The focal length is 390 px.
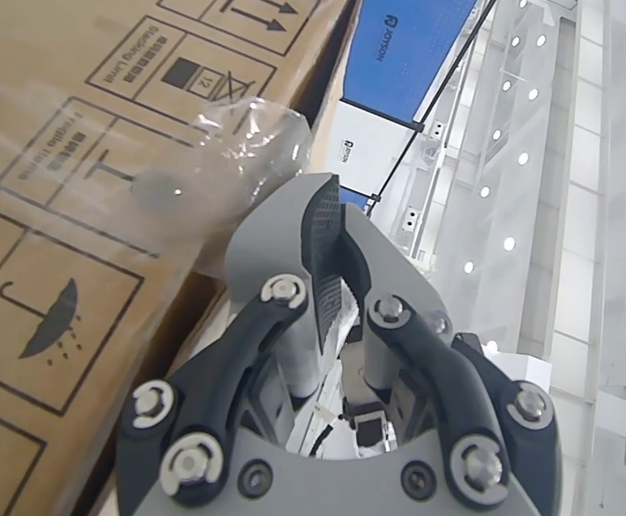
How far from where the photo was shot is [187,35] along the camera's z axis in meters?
0.12

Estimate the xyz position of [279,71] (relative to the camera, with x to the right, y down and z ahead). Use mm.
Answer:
(-11, -60, 119)

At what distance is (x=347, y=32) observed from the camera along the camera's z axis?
0.464 feet

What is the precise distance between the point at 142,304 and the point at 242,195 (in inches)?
1.39

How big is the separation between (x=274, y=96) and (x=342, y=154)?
12.273ft

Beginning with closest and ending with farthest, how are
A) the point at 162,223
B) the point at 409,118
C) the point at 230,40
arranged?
the point at 162,223, the point at 230,40, the point at 409,118

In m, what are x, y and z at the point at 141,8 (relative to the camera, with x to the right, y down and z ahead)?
(-0.058, -0.083, 0.120)

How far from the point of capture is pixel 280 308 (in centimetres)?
8.3

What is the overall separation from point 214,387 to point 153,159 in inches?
2.47

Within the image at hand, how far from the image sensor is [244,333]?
0.08 m

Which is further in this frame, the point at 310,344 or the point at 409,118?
the point at 409,118

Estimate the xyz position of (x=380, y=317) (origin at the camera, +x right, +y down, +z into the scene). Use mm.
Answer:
(14, 12, 83)

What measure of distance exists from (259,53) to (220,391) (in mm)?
102

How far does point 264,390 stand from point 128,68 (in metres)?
0.10

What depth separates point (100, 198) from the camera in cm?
9.6

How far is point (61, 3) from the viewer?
117 mm

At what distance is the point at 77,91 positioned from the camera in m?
0.11

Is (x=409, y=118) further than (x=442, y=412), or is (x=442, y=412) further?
(x=409, y=118)

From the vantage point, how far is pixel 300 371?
90mm

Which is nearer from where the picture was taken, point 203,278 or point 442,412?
point 442,412

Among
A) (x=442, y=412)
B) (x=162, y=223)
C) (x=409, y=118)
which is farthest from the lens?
(x=409, y=118)

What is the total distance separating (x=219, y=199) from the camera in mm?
98

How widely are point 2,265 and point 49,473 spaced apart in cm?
4.7
